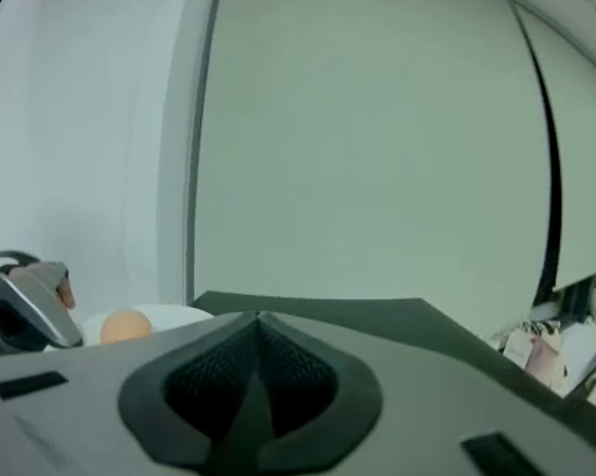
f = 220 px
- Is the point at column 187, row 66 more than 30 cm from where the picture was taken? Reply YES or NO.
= YES
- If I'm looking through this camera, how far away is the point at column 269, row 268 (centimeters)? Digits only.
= 68.4
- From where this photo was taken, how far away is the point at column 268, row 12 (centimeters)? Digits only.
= 58.7
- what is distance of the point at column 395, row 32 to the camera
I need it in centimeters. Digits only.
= 64.0
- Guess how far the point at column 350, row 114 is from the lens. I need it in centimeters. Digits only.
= 67.0
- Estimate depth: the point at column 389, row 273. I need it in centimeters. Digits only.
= 73.8
